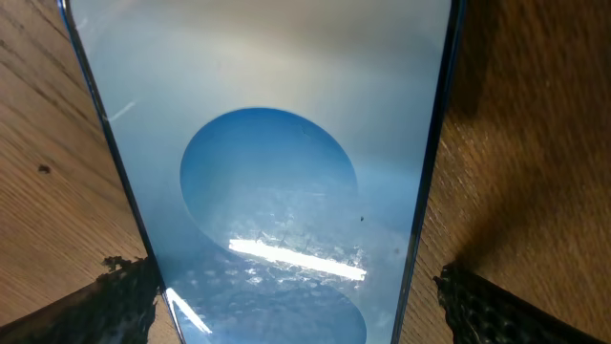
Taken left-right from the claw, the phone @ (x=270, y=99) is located 7 mm to the left.
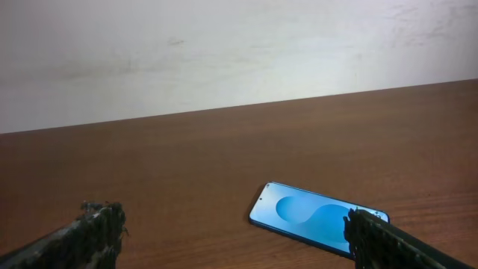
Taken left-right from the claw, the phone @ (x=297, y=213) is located 73 mm to the right.
